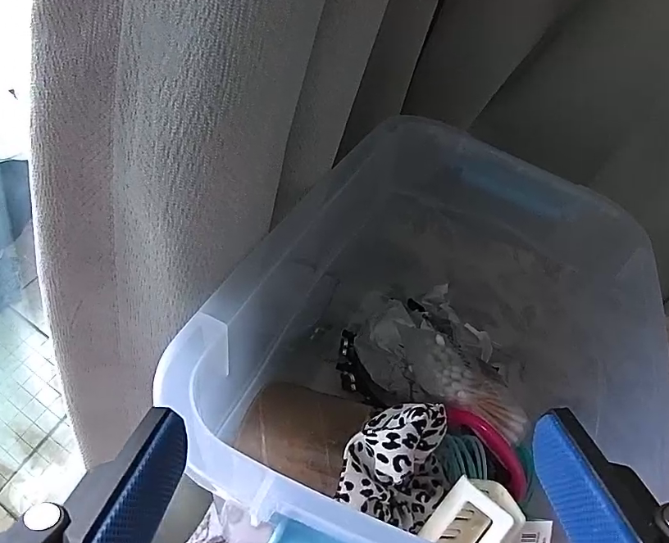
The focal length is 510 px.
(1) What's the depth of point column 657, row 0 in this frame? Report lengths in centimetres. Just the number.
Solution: 30.3
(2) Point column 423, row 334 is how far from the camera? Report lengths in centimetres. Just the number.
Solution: 29.8
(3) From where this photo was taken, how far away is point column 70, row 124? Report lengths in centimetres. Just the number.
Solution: 14.7
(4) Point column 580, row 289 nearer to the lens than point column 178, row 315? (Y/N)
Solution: N.
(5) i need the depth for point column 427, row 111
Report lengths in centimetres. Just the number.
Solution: 47.2
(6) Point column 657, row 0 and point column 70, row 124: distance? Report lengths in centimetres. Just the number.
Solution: 41.9
